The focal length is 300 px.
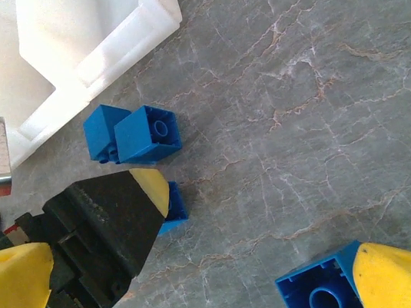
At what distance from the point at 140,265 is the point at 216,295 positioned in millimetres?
73

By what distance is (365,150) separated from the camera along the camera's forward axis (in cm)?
15.4

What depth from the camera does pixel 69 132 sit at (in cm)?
34.8

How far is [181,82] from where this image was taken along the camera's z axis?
0.788 feet

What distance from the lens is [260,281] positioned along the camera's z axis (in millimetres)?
187

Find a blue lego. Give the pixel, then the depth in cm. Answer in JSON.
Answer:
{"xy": [322, 301], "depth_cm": 12.9}

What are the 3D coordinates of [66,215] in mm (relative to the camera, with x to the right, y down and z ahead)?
(-71, 31, 152)

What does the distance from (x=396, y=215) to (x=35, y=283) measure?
0.15 meters

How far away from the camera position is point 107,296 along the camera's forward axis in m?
0.15

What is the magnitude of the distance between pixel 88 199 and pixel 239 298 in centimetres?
11.5

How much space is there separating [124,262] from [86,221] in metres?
0.03

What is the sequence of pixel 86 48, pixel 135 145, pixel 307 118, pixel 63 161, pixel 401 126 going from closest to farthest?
pixel 401 126, pixel 307 118, pixel 135 145, pixel 86 48, pixel 63 161

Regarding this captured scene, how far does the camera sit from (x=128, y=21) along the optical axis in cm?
21.5

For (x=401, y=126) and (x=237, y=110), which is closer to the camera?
(x=401, y=126)

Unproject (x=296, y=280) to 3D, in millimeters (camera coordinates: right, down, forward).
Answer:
(42, 58, 139)

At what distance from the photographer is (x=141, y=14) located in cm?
20.8

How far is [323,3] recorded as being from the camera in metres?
0.17

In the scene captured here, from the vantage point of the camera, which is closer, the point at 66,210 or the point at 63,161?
the point at 66,210
